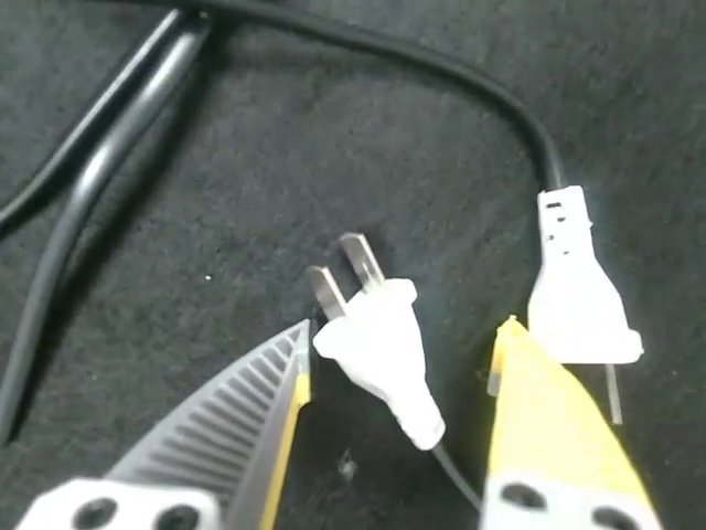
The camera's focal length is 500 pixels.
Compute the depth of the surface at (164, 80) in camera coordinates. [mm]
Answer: 100
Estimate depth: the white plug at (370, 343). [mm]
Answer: 104
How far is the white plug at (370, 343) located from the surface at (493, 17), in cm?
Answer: 7.4
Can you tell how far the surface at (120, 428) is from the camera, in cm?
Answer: 11.7
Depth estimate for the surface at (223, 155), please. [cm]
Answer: 10.7
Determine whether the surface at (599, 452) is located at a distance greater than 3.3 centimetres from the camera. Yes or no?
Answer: yes
